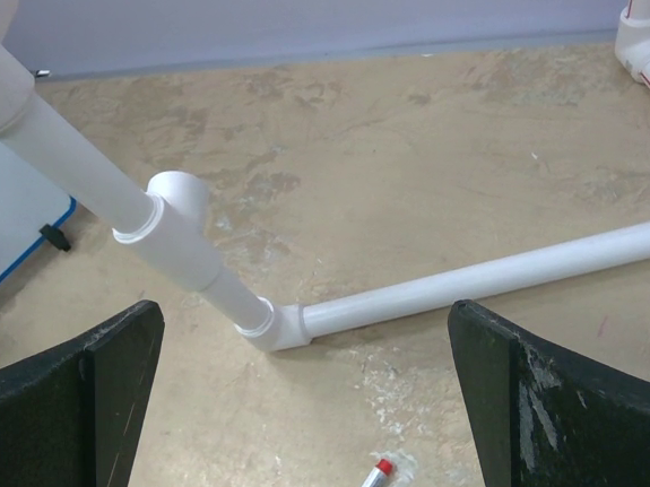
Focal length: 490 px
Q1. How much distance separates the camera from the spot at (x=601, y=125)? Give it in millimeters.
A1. 425 millimeters.

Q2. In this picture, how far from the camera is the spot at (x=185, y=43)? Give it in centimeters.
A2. 68.8 centimeters.

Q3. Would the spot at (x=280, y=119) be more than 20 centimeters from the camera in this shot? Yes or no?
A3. Yes.

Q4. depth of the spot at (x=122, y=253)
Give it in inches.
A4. 20.5 inches.

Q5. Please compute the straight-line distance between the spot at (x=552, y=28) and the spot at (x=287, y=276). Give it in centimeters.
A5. 37.0 centimeters.

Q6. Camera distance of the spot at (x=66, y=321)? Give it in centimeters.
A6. 49.2 centimeters.

